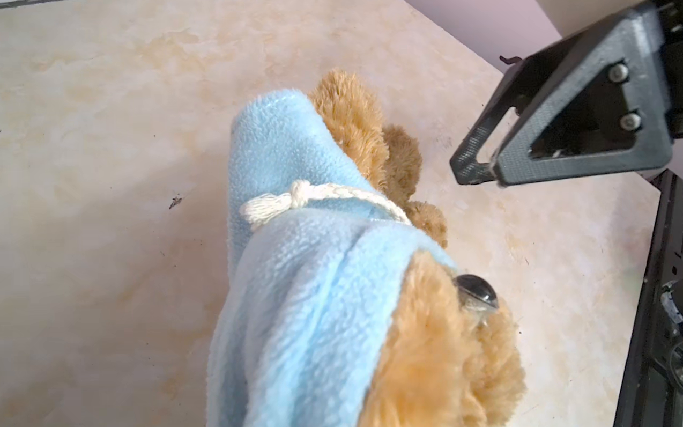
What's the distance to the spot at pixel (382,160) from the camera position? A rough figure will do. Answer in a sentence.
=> The spot at pixel (382,160) sits about 19cm away.
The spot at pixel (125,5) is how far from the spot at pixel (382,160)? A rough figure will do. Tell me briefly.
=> 45cm
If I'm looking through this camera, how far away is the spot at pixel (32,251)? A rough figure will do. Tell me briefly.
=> Roughly 28cm from the viewpoint.
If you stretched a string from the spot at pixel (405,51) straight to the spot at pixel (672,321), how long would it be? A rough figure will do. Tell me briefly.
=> About 50cm.
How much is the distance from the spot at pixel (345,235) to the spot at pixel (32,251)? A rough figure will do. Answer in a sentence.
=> It's about 29cm.
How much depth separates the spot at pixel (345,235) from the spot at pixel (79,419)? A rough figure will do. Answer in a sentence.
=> I'd say 14cm.
